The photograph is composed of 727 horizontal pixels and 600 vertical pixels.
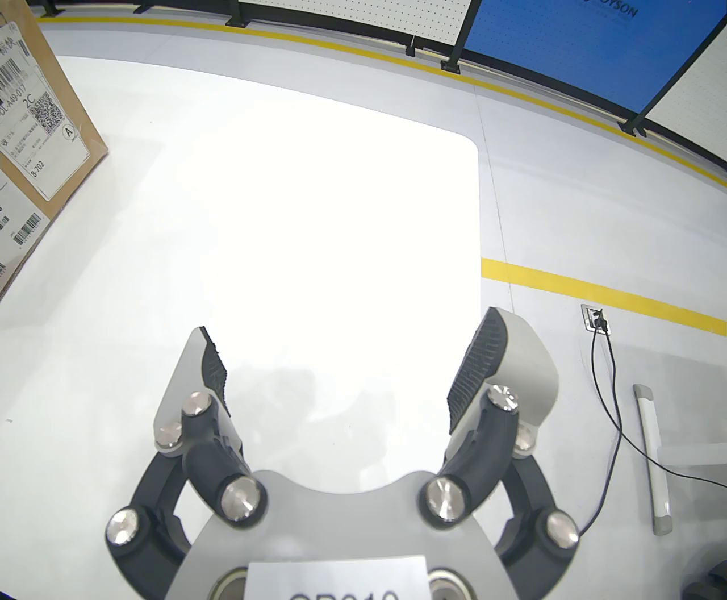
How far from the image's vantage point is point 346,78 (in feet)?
5.22

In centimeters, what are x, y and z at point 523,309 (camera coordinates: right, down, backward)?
(66.2, 3.9, -106.7)

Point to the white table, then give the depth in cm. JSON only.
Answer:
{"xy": [317, 199], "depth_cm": 31.1}

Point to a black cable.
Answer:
(614, 397)

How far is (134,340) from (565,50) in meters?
2.70

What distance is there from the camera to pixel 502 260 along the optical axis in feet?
3.83

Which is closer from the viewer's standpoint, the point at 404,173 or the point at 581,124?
the point at 404,173

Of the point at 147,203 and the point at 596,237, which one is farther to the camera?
the point at 596,237

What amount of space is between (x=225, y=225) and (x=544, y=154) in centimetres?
195.8

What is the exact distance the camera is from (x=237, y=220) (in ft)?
0.94

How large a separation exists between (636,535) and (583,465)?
0.864ft

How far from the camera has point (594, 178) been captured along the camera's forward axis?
1541mm

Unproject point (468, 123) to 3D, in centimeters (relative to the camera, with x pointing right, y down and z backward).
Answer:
(67.3, -105.6, -157.0)

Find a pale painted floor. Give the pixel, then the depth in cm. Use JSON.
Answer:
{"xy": [539, 187], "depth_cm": 141.1}

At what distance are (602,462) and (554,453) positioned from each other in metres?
0.18

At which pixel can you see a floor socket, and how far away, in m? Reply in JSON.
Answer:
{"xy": [593, 319], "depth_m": 1.109}

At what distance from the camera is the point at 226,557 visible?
0.162 feet

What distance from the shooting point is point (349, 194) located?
0.32m

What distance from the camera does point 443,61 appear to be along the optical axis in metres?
1.81

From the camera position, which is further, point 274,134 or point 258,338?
point 274,134

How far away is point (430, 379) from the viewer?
0.794 feet
